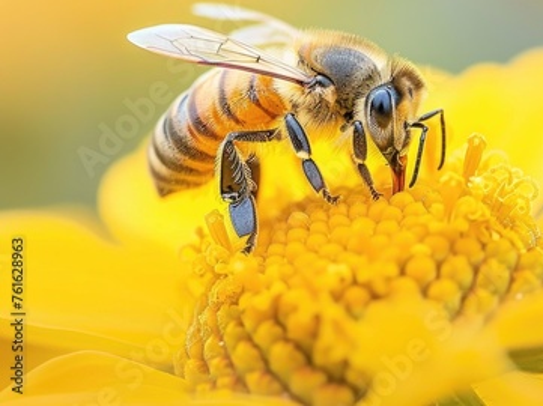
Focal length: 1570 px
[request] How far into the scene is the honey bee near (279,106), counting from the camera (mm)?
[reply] 67
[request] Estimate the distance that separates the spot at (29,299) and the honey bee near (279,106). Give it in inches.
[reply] 0.6
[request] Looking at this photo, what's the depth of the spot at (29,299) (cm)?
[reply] 7.1
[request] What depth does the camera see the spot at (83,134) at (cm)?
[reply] 8.7
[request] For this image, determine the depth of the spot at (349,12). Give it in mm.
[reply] 91
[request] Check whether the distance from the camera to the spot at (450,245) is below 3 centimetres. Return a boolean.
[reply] False
